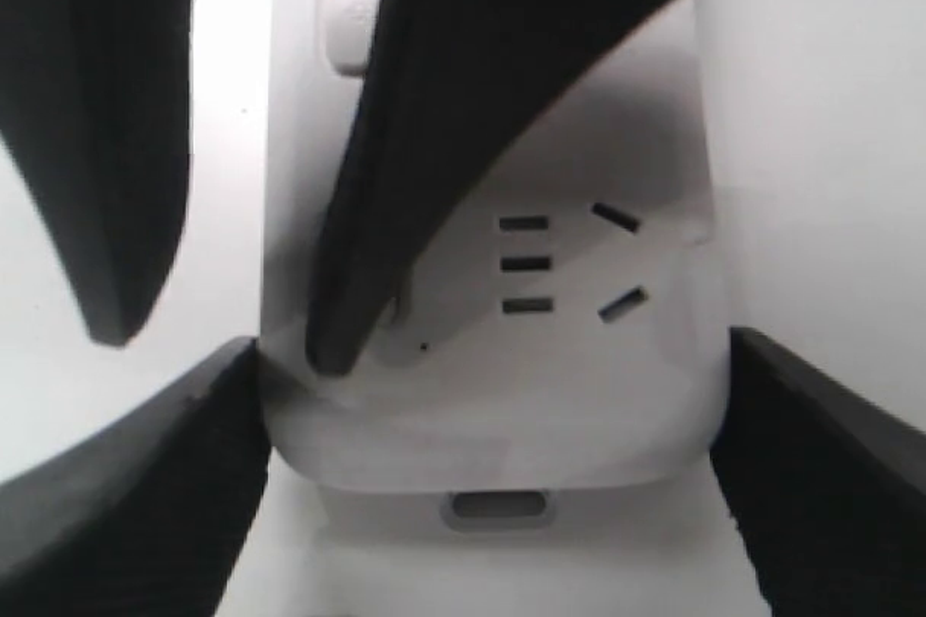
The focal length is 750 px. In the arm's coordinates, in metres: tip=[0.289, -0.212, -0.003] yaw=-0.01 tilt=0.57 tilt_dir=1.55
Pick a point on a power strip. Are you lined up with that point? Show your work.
Power strip: pixel (503, 406)
Spot straight below the gripper: (495, 417)
Error right in the picture ≈ 0.001 m
Error up in the picture ≈ 0.002 m
Picture right, in the arm's axes = (cos(yaw), sin(yaw)) = (cos(-0.01), sin(-0.01)) = (1.000, -0.010)
Picture up, in the arm's axes = (-sin(yaw), cos(yaw)) = (0.010, 1.000)
Move = error right * picture right + error up * picture up = 0.001 * (1.000, -0.010) + 0.002 * (0.010, 1.000) = (0.001, 0.002) m
Goal = tip + move = (0.289, -0.212) + (0.001, 0.002) = (0.290, -0.210) m
Distance to move = sqrt(0.001^2 + 0.002^2) = 0.002 m
Lined up (within 0.02 m)? 0.002 < 0.02, so yes
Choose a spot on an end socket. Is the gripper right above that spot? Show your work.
End socket: pixel (556, 259)
Spot straight below the gripper: (495, 417)
Error right in the picture ≈ 0.010 m
Error up in the picture ≈ 0.024 m
Picture right, in the arm's axes = (cos(yaw), sin(yaw)) = (cos(-0.01), sin(-0.01)) = (1.000, -0.010)
Picture up, in the arm's axes = (-sin(yaw), cos(yaw)) = (0.010, 1.000)
Move = error right * picture right + error up * picture up = 0.010 * (1.000, -0.010) + 0.024 * (0.010, 1.000) = (0.010, 0.024) m
Goal = tip + move = (0.289, -0.212) + (0.010, 0.024) = (0.299, -0.188) m
Distance to move = sqrt(0.010^2 + 0.024^2) = 0.026 m
Lined up (within 0.02 m)? 0.026 >= 0.02, so no
